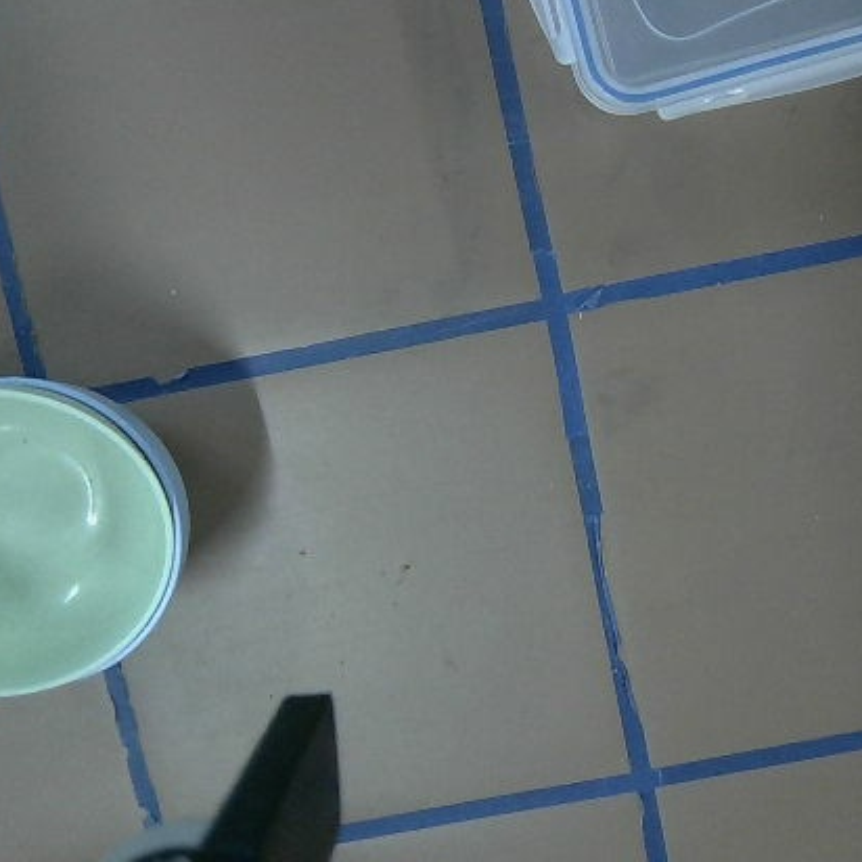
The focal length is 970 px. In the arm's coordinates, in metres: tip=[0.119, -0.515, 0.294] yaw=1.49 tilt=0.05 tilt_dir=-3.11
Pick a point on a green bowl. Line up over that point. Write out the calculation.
Green bowl: at (28, 517)
Going straight down, the gripper lands at: (585, 442)
Error right in the image ≈ -0.257 m
Error up in the image ≈ -0.027 m
Image right, in the arm's axes = (cos(yaw), sin(yaw)) = (cos(1.49), sin(1.49)) = (0.081, 0.997)
Image up, in the arm's axes = (-sin(yaw), cos(yaw)) = (-0.997, 0.081)
Move = error right × image right + error up × image up = -0.257 × (0.081, 0.997) + (-0.027) × (-0.997, 0.081) = (0.006, -0.258) m
Target = tip + move = (0.119, -0.515) + (0.006, -0.258) = (0.125, -0.773) m
Distance to move = √(0.006² + (-0.258)²) = 0.258 m
Already lined up (within 0.02 m)? 0.258 ≥ 0.02, so no
